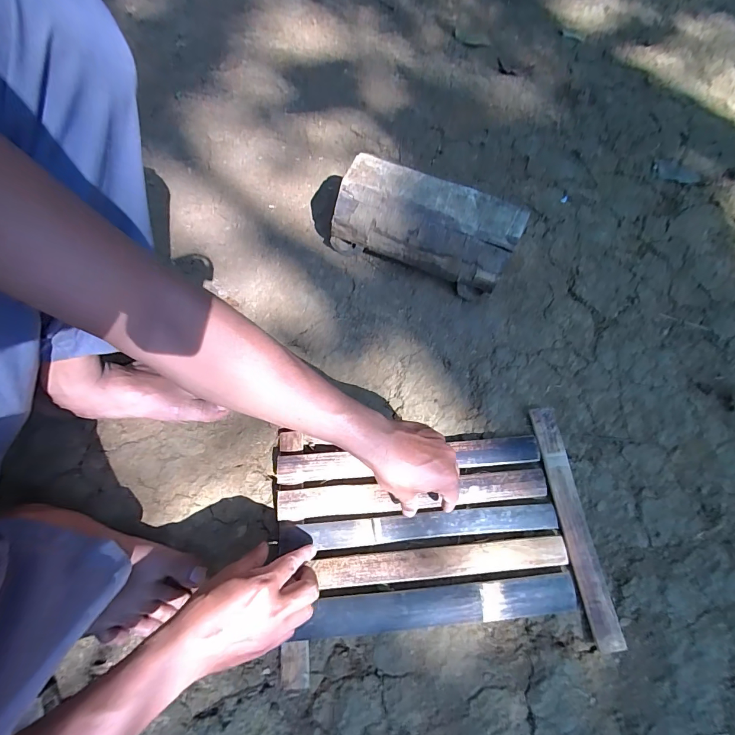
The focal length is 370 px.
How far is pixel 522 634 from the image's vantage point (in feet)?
1.463

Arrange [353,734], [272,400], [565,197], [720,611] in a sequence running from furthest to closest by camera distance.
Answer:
[565,197], [720,611], [353,734], [272,400]

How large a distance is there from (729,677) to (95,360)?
84.1 centimetres

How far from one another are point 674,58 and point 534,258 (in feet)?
2.519

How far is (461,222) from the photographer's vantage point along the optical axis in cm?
54.8

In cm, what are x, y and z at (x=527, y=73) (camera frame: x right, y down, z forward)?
(37.9, -69.8, 88.1)

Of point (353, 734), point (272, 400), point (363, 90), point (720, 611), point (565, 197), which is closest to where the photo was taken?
point (272, 400)

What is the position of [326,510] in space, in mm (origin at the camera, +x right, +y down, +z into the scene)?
(-52, 182, 473)

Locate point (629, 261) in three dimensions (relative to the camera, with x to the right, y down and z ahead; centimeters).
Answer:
(47.7, -19.3, 67.6)

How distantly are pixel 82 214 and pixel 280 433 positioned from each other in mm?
344

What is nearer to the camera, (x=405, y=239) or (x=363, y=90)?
(x=405, y=239)

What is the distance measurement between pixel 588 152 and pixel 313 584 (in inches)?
37.10

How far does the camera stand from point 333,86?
0.866 meters

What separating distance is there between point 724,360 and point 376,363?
56.9 centimetres

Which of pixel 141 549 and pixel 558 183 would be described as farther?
pixel 558 183

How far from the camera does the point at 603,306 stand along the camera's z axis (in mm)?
634

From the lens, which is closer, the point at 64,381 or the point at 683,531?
the point at 64,381

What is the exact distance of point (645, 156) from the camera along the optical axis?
2.579 ft

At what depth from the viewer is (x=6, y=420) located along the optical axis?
36.1cm

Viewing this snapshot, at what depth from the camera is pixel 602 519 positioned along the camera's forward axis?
1.623ft

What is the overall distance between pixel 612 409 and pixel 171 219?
2.701 feet

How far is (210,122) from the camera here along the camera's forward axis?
2.654ft

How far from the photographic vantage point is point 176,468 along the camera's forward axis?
500 millimetres
